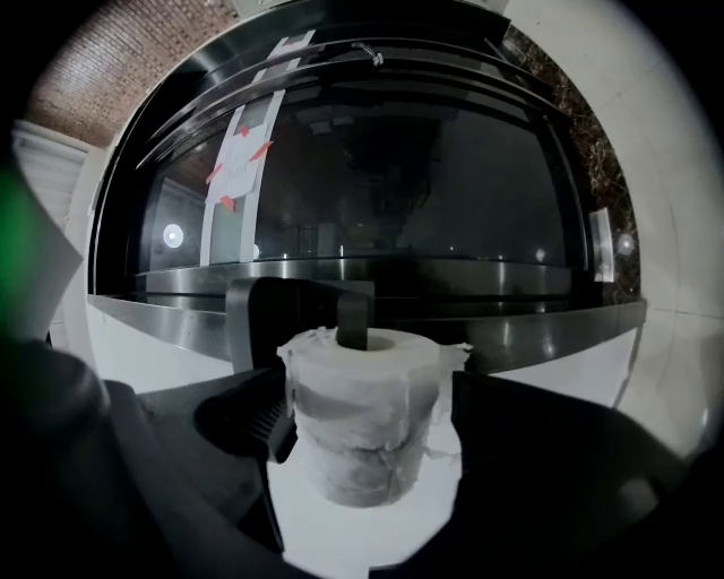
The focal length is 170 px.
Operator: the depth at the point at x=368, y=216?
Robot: approximately 40.2 cm
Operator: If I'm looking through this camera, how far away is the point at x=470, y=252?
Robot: approximately 38.2 cm
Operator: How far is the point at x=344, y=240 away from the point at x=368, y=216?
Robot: approximately 8.3 cm
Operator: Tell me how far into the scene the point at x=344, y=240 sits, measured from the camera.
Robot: approximately 41.0 cm
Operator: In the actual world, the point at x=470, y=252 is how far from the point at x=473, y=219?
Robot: approximately 8.8 cm
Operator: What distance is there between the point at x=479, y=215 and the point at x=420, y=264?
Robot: approximately 21.4 cm
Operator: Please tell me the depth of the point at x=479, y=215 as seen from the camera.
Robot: approximately 37.5 cm
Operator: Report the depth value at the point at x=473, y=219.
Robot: approximately 37.7 cm
